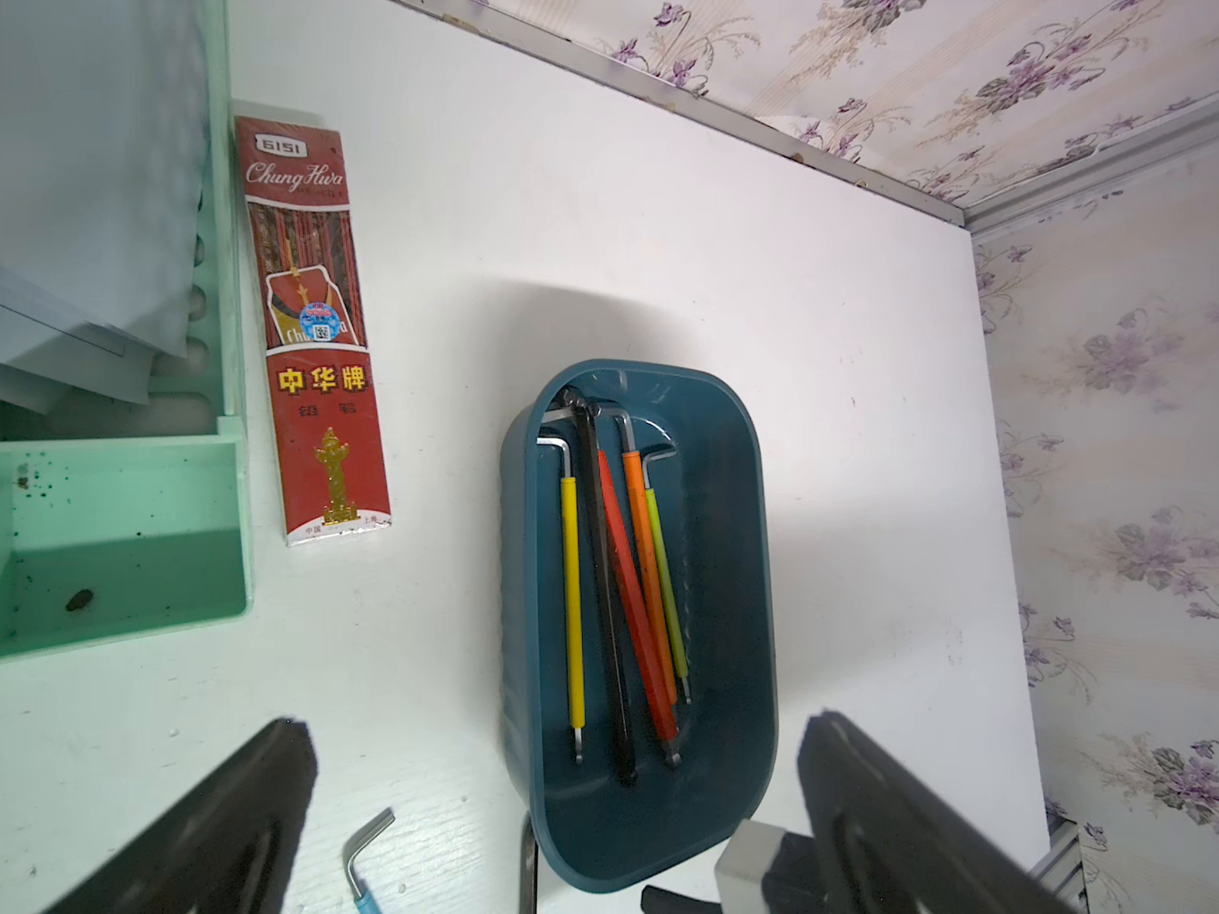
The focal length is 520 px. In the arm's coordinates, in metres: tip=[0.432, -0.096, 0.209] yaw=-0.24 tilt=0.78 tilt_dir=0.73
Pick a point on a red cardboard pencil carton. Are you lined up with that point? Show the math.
Red cardboard pencil carton: at (320, 373)
Spot straight below the gripper: (369, 604)
Offset right in the image ≈ -0.031 m
Offset up in the image ≈ 0.106 m
Image right, in the arm's axes = (cos(yaw), sin(yaw)) = (cos(-0.24), sin(-0.24)) = (0.971, -0.238)
Image up, in the arm's axes = (-sin(yaw), cos(yaw)) = (0.238, 0.971)
Move = offset right × image right + offset up × image up = -0.031 × (0.971, -0.238) + 0.106 × (0.238, 0.971) = (-0.005, 0.110) m
Target = tip + move = (0.432, -0.096) + (-0.005, 0.110) = (0.427, 0.014) m
Length of the move = √((-0.005)² + 0.110²) = 0.110 m
Lined up (within 0.02 m)? 0.110 ≥ 0.02, so no
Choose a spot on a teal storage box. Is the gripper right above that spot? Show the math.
Teal storage box: at (612, 832)
Spot straight below the gripper: (369, 604)
Offset right in the image ≈ 0.125 m
Offset up in the image ≈ -0.117 m
Image right, in the arm's axes = (cos(yaw), sin(yaw)) = (cos(-0.24), sin(-0.24)) = (0.971, -0.238)
Image up, in the arm's axes = (-sin(yaw), cos(yaw)) = (0.238, 0.971)
Move = offset right × image right + offset up × image up = 0.125 × (0.971, -0.238) + (-0.117) × (0.238, 0.971) = (0.094, -0.143) m
Target = tip + move = (0.432, -0.096) + (0.094, -0.143) = (0.526, -0.239) m
Length of the move = √(0.094² + (-0.143)²) = 0.171 m
Lined up (within 0.02 m)? 0.171 ≥ 0.02, so no
